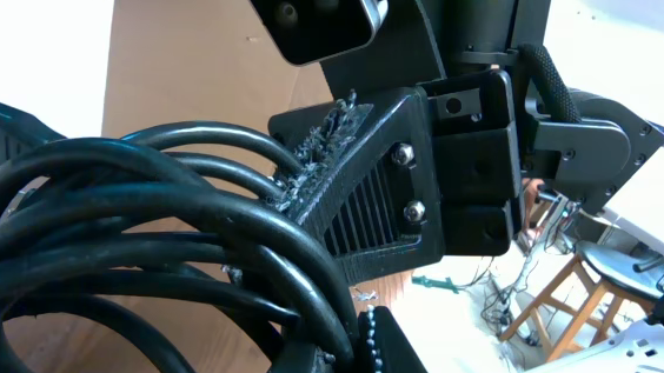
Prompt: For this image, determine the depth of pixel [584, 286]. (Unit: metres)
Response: 1.693 metres.

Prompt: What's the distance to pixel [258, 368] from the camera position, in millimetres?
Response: 537 millimetres.

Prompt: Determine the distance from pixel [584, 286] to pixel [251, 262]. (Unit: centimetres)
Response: 205.0 centimetres.

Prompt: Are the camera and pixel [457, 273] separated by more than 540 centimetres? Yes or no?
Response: No.

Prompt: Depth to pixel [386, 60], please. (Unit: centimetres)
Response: 15.2 centimetres.

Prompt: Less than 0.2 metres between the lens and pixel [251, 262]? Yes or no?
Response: Yes.

